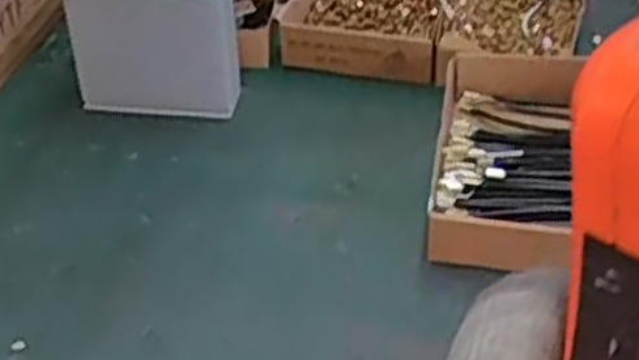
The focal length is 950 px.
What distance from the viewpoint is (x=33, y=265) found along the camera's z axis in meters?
0.817

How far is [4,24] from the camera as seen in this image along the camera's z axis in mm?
979

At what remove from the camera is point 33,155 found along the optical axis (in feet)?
3.079

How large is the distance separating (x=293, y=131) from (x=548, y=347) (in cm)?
82.9

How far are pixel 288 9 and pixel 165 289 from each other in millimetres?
388

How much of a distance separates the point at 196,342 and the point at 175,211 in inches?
5.87

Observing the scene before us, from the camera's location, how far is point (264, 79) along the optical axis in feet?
3.390

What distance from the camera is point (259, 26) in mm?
1046

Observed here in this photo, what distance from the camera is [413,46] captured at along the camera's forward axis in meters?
0.993

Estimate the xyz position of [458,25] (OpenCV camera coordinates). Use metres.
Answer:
(0.152, -0.170, 1.036)

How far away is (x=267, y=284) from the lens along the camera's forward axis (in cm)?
78.7

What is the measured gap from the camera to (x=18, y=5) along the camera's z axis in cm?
100.1

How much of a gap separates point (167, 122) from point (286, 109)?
0.407 feet

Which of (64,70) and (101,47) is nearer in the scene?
(101,47)

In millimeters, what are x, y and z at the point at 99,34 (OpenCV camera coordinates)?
(-216, -143, 934)

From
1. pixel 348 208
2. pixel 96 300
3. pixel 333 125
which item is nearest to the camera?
pixel 96 300

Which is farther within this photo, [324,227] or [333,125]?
[333,125]

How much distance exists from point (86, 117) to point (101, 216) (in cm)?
16.4

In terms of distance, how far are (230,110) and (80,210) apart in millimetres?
193

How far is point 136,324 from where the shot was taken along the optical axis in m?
0.766

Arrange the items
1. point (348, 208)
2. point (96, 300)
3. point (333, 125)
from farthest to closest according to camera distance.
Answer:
point (333, 125)
point (348, 208)
point (96, 300)

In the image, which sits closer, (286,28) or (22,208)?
(22,208)

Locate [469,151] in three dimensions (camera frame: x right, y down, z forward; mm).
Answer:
(139, -27, 873)
